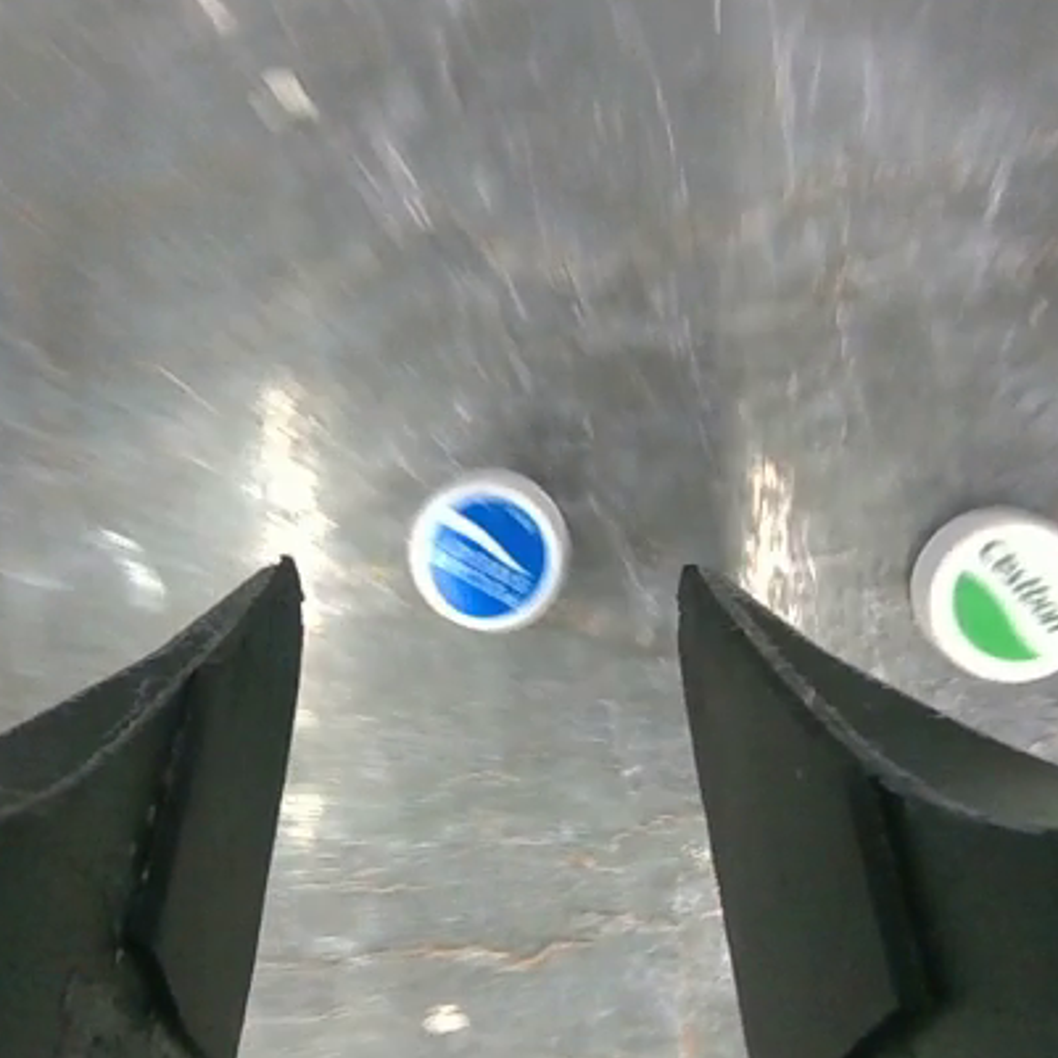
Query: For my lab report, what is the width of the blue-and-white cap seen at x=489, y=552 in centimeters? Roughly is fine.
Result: My estimate is 3 cm.
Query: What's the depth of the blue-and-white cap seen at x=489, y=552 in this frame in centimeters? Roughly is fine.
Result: Depth: 20 cm.
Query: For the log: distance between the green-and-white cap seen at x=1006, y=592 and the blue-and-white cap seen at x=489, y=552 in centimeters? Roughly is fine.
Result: Close to 10 cm.
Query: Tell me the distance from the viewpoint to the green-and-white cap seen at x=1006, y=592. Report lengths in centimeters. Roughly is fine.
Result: Approximately 19 cm.
